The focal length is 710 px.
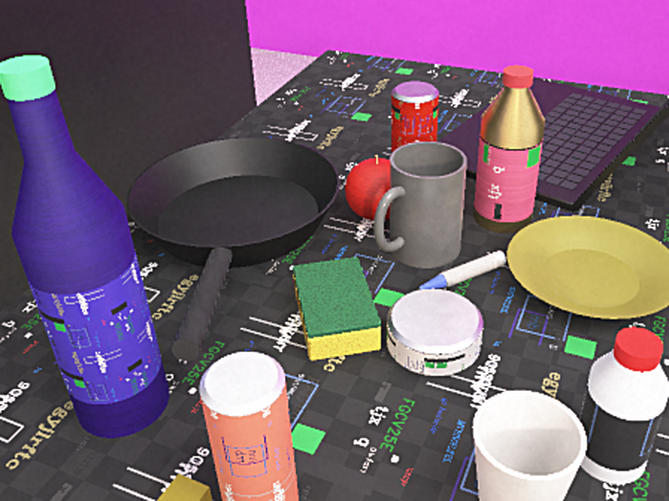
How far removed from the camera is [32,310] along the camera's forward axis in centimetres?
71.5

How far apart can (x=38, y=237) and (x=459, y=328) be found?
344mm

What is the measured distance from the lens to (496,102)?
72.6cm

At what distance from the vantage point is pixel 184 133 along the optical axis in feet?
4.00

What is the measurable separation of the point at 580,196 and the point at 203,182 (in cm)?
45.6

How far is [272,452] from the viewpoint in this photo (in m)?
0.46

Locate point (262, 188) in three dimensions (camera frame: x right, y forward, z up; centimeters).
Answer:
(-8.9, 87.9, 7.7)

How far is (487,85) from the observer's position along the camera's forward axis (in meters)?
1.12

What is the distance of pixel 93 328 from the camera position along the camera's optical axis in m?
0.52

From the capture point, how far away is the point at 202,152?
89.4 cm

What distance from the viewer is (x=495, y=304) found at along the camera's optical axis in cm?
69.3

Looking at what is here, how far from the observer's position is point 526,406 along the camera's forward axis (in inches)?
19.38

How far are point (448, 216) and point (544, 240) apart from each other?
0.393 feet

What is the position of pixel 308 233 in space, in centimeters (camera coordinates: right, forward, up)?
(-2.8, 76.9, 1.9)

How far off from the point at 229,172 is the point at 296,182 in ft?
0.30

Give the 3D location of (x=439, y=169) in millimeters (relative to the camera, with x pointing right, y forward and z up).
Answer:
(113, 753, 87)
